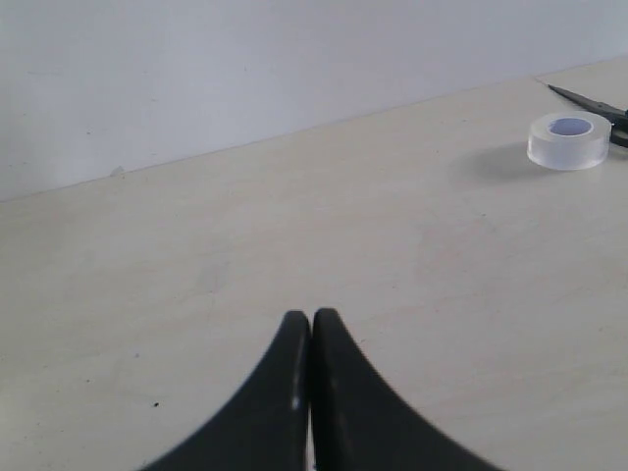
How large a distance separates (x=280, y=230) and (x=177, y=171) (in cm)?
24.2

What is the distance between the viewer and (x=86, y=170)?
682 mm

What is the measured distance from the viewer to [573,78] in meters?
0.632

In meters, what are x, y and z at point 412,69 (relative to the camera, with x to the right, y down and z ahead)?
(0.131, -0.190, 0.640)

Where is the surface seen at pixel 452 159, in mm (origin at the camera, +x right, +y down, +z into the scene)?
(152, -58, 527)

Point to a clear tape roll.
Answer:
[569, 140]

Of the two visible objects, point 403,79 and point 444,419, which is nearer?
point 444,419

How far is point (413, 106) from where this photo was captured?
2.186 feet

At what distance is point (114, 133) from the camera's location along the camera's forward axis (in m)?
0.655

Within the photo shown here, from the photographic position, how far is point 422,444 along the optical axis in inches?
2.56

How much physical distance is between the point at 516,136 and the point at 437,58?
16.5cm

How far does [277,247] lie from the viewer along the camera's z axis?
1.511 feet

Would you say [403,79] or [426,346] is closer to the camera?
[426,346]

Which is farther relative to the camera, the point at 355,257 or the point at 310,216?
the point at 310,216

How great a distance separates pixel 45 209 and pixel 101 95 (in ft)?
0.556

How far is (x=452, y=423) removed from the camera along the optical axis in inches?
10.99

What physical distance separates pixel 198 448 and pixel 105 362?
36.4cm

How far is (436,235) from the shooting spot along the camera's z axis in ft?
1.393
